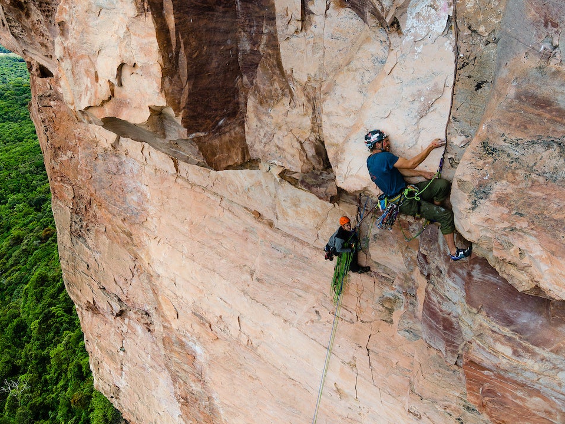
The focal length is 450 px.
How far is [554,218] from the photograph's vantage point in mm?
3045

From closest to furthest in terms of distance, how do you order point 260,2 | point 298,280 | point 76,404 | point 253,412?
point 260,2 < point 298,280 < point 253,412 < point 76,404

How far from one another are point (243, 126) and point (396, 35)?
5.84ft

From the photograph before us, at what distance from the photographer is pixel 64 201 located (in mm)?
8376

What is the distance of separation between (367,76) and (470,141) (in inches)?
38.4

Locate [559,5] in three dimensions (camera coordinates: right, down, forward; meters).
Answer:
(1.65, -1.24, 2.76)

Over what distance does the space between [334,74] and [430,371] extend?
3.16 metres

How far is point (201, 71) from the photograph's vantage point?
4.12 meters

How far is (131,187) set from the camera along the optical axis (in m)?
6.91

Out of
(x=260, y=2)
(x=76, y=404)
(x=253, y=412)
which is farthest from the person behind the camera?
(x=76, y=404)

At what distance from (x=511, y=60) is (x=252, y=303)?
4349mm

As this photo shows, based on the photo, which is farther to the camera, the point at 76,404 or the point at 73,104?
the point at 76,404

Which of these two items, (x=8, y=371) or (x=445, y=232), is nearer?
(x=445, y=232)

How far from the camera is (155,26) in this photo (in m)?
3.76

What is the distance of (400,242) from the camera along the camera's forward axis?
4.50 metres

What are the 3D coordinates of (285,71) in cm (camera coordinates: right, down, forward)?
(3, -132, 421)

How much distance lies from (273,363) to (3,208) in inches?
762

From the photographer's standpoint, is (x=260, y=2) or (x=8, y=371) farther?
(x=8, y=371)

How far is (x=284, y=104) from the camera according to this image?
431 centimetres

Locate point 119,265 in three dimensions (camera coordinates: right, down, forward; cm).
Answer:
(-294, 97, 796)

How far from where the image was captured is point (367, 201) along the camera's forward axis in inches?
178

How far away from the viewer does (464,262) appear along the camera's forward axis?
3750 millimetres

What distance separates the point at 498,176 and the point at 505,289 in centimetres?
96
